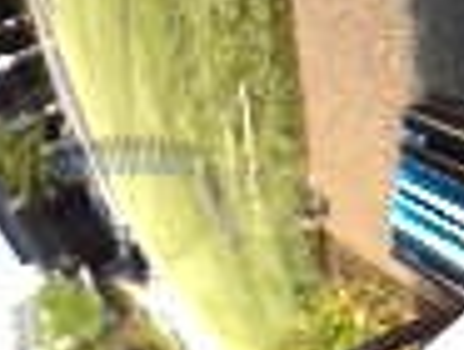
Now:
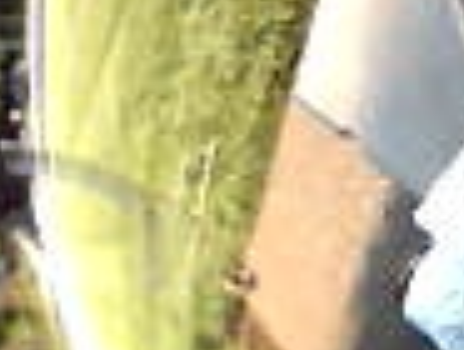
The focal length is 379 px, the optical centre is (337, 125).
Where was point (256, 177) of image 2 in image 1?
[292, 97]
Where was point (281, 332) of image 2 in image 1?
[368, 247]
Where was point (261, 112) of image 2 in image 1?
[272, 29]
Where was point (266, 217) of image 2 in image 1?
[315, 133]
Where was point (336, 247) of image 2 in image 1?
[384, 123]
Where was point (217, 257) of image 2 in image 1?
[287, 201]
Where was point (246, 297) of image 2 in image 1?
[325, 226]
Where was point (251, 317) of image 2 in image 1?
[337, 244]
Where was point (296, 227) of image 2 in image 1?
[343, 126]
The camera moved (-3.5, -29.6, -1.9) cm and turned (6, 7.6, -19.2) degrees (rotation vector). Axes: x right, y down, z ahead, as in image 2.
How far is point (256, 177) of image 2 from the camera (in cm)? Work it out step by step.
Same point in image 1: (292, 97)
Lens distortion: small
With the camera's turn undone = (292, 97) rotated by (-6, -7.6, 19.2) degrees = (247, 114)
Parallax in y = 114 - 177 = -63 px
Pixels from centre = 114 - 125 = -11 px
Depth = (focal length × move down - pixels from centre × move ahead) / parallax = (379 × (-29.6) - (-11) × (-1.9)) / (-63) = (-11218.4 - 20.9) / (-63) = -11239.3 / (-63) = 178.4 cm
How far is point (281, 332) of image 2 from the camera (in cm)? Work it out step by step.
Same point in image 1: (368, 247)
Lens distortion: too large to triangulate
Depth ≈ 178.8 cm
